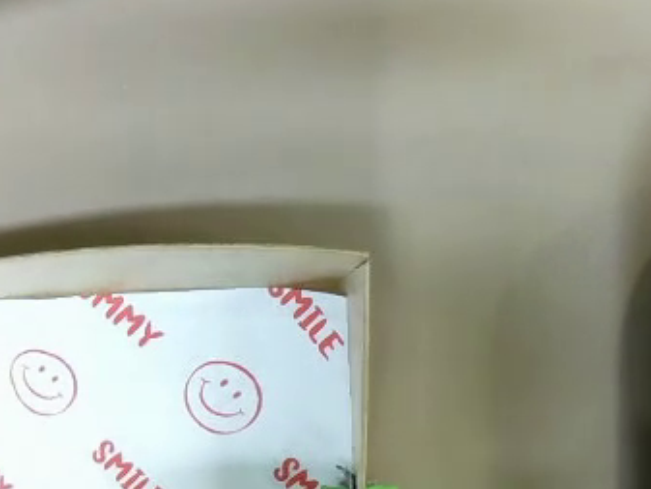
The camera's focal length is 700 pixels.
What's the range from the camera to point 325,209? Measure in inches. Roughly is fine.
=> approximately 6 inches
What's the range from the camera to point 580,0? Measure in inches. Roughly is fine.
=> approximately 5 inches
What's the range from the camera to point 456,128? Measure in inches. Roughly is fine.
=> approximately 5 inches
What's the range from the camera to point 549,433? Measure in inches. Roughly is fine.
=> approximately 6 inches
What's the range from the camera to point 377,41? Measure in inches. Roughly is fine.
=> approximately 5 inches
